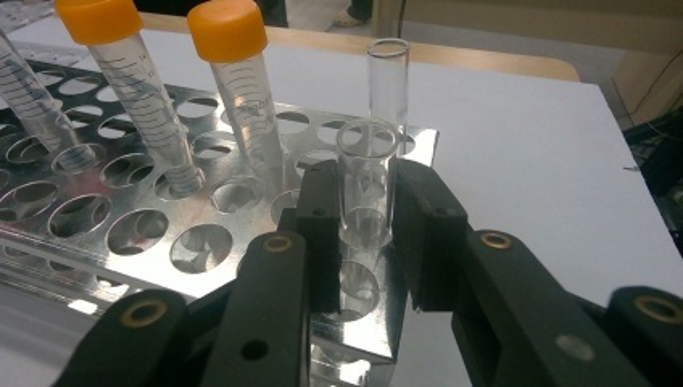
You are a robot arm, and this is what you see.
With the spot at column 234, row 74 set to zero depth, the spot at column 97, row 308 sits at 4.5 centimetres.
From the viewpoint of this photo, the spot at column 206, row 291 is 8.9 centimetres away.
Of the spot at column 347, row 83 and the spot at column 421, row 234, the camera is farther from the spot at column 347, row 83.
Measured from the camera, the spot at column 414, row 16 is 139.8 centimetres away.
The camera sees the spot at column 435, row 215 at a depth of 7.5 centimetres.
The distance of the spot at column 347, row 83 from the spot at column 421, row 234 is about 27.8 centimetres.
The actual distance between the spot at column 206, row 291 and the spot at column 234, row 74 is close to 6.3 centimetres.
